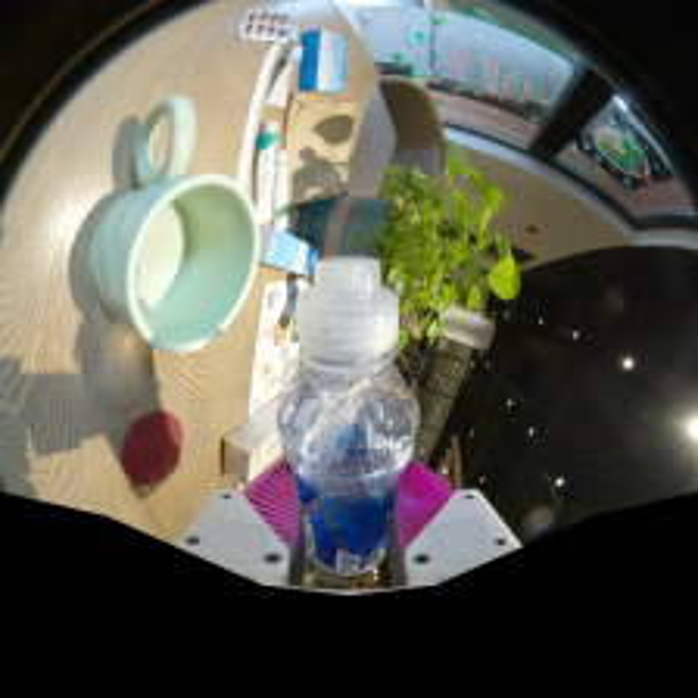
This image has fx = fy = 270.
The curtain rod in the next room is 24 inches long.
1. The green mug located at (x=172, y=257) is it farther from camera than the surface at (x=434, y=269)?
No
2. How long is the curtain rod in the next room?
The curtain rod in the next room is 24 inches long.
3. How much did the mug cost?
Can't tell from the photo.
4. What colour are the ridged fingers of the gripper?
The ridged gripper fingers are bright magenta.
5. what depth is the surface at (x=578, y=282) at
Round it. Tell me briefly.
In camera coordinates, the surface at (x=578, y=282) has a depth of 2.7 m.
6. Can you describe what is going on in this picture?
A gripper is holding a clear plastic bottle with some blue liquid in it, above a light wooden table. A mug, a red disc, some small boxes and a leafy green plant are nearby. There are windows in the background and a dark ceiling or surface with small bright lights to the right.
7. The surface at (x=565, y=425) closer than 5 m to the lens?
Yes
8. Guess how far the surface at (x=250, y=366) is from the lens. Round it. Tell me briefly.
From the viewpoint of this photo, the surface at (x=250, y=366) is 0.4 m away.
